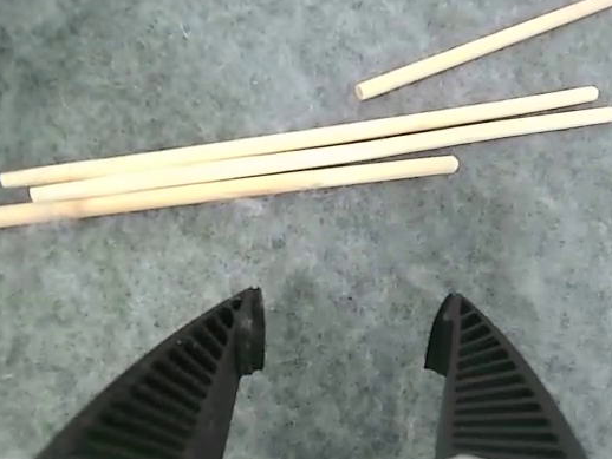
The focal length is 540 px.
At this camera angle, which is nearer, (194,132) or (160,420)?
(160,420)

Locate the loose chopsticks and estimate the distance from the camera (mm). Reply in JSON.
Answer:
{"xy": [273, 164], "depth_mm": 158}

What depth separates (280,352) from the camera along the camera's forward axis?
6.01 inches

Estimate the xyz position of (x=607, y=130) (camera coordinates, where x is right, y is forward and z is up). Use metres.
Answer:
(0.106, 0.192, 0.035)

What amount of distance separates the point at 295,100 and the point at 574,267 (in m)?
0.104

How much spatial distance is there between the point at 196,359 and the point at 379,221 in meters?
0.076

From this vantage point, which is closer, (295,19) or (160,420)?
(160,420)

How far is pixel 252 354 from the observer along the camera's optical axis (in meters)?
0.122

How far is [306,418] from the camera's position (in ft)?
0.498

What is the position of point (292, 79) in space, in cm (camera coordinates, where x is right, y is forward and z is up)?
(-0.4, 16.3, 4.6)

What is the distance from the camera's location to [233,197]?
15.5cm

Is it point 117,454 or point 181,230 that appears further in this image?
point 181,230

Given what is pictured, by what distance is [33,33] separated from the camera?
15.1cm

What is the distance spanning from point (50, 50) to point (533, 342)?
0.554ft

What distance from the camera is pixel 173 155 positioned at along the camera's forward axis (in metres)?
0.152

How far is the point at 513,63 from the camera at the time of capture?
0.186 metres

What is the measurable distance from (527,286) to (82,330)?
132 millimetres

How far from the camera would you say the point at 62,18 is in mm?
153
